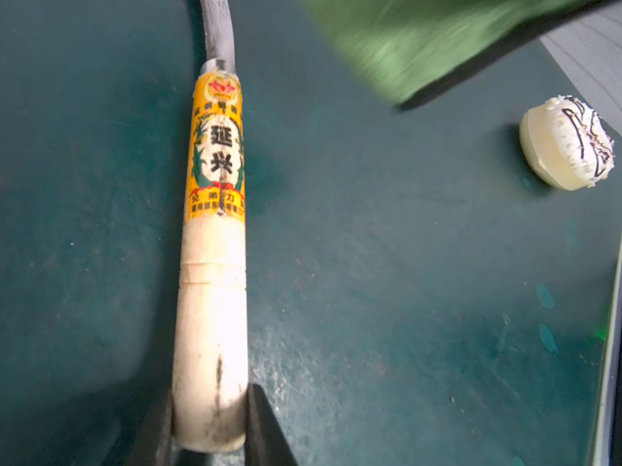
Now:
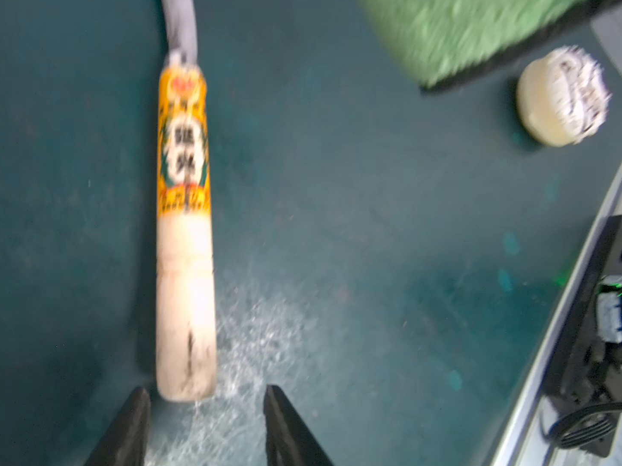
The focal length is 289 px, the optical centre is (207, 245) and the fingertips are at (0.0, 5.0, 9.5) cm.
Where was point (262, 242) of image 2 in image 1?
[282, 308]
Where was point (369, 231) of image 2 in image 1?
[397, 288]
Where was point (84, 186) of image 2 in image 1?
[66, 247]
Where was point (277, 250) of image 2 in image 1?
[299, 316]
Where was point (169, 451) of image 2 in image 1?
out of view
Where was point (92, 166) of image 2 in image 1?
[77, 223]
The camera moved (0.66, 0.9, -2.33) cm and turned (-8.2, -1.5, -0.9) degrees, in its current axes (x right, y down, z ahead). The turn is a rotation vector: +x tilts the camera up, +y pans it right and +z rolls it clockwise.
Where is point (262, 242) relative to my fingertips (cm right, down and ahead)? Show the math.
In image 1: (282, 308)
Lens distortion: small
Without the rotation = (282, 308) rotated by (8.2, 1.5, 0.9) degrees = (288, 267)
Disparity in x = 288 - 262 = 26 px
Pixels from centre = 288 - 207 = 81 px
Depth = (focal length * move right - pixels from centre * move ahead) / disparity = (289 * 0.66 - 81 * (-2.33)) / 26 = (190.74 - (-188.73)) / 26 = 379.47 / 26 = 14.6 cm
Right of the camera = (x - centre x) * depth / focal length = (262 - 207) * 14.6 / 289 = 2.8 cm
Down from the camera = (y - centre y) * depth / focal length = (242 - 245) * 14.6 / 289 = -0.2 cm
Offset = (right, down, depth) - fingertips = (2.8, -0.2, 14.6) - (0.0, 5.0, 9.5) = (2.8, -5.2, 5.1) cm
Between the fingers? no
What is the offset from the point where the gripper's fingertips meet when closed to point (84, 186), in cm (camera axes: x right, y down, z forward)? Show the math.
In image 1: (66, 247)
Lens distortion: small, but non-square pixels can throw off triangulation
Estimated depth ≈ 12.1 cm
Right of the camera ≈ -5.1 cm
Down from the camera ≈ -2.3 cm
Offset = (right, down, depth) - fingertips = (-5.1, -2.3, 12.1) - (0.0, 5.0, 9.5) = (-5.1, -7.3, 2.6) cm
Between the fingers? no
